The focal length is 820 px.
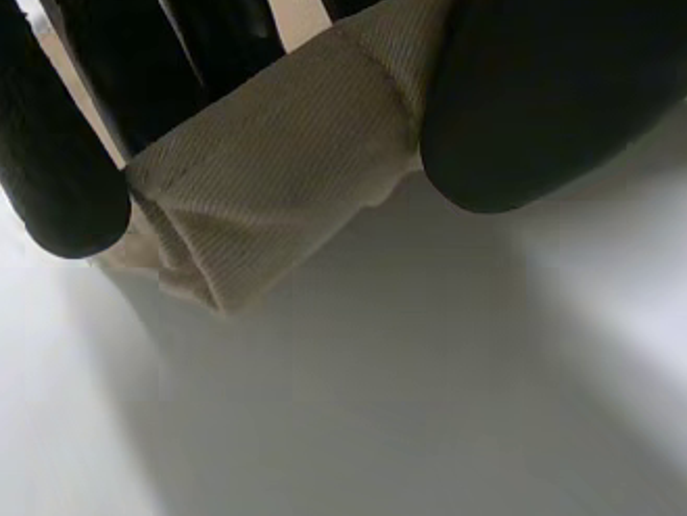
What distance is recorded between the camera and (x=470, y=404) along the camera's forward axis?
0.157 meters

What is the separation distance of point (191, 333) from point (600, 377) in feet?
0.303

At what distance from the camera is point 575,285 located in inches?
6.54

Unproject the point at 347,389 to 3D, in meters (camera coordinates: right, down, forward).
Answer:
(0.001, 0.027, 0.168)

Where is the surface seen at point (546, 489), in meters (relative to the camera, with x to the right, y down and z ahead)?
(0.034, 0.039, 0.142)

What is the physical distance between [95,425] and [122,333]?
2.6cm

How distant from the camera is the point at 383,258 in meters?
0.186

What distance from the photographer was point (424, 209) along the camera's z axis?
192 mm

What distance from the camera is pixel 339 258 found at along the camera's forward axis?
0.191m

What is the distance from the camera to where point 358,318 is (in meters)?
0.178

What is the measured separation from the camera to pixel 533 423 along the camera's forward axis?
0.150 meters

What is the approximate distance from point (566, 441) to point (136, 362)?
0.330 ft

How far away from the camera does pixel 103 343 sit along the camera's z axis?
0.664 feet

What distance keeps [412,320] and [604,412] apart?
0.141 ft

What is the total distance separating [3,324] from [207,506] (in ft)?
0.310

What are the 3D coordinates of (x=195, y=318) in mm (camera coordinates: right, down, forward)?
(-36, 15, 196)

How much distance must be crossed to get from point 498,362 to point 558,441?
0.065 feet

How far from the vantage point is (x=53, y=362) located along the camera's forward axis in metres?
0.204
